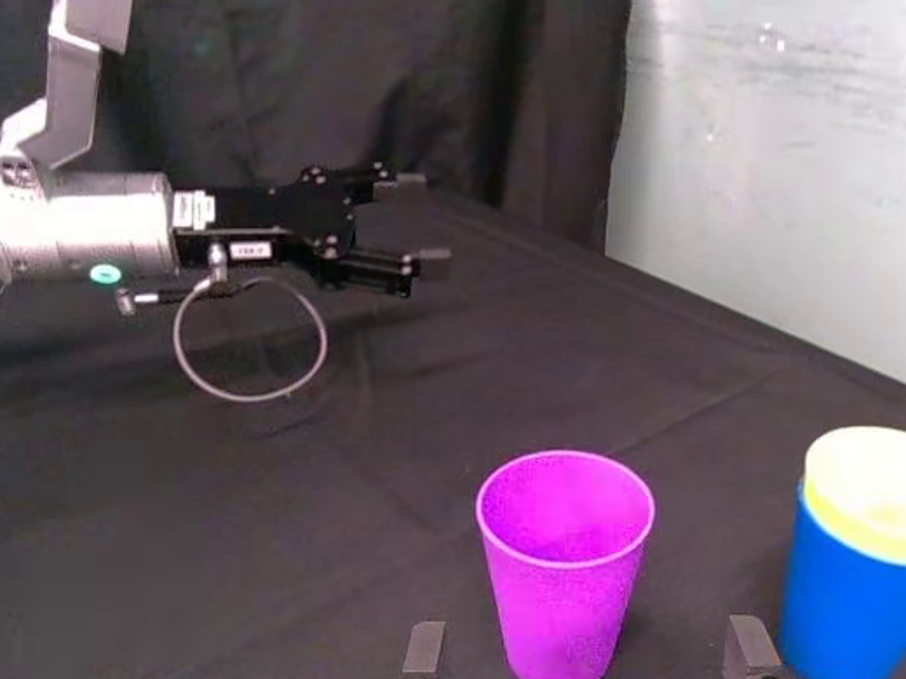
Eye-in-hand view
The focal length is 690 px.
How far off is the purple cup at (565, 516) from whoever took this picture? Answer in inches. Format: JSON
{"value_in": 11.3}
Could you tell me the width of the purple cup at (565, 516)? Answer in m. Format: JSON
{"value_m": 0.054}
